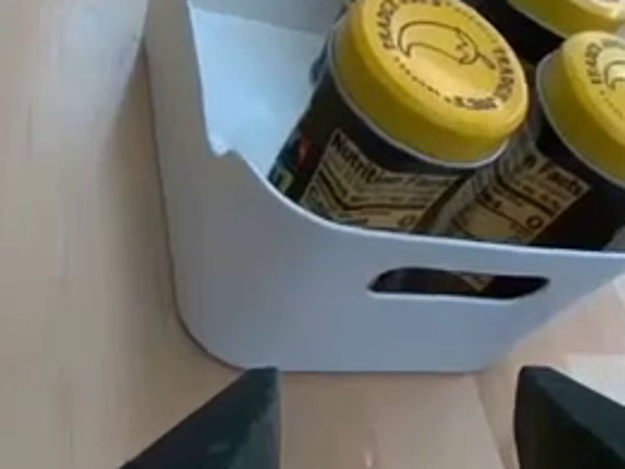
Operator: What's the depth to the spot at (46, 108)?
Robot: 0.281 m
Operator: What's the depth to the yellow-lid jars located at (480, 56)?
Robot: 0.190 m
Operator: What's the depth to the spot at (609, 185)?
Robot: 0.206 m
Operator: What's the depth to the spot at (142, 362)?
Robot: 0.230 m
